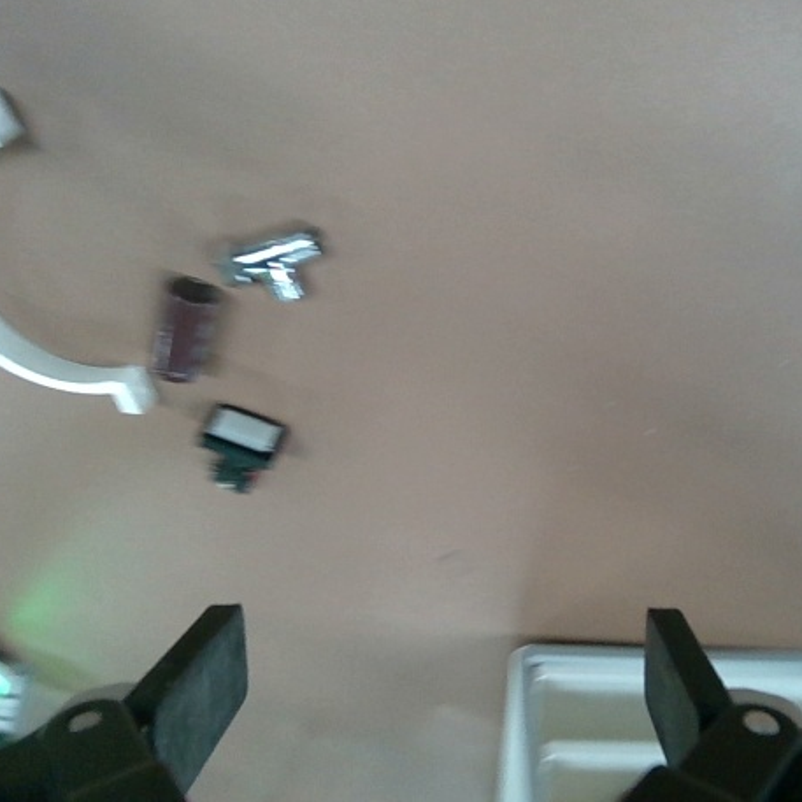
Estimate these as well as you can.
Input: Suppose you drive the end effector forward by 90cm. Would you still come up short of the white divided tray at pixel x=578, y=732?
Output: No
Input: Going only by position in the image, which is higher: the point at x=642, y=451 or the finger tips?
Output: The point at x=642, y=451
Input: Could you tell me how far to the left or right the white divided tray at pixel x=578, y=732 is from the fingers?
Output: Right 0.083m
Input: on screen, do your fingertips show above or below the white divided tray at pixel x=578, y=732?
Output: Above
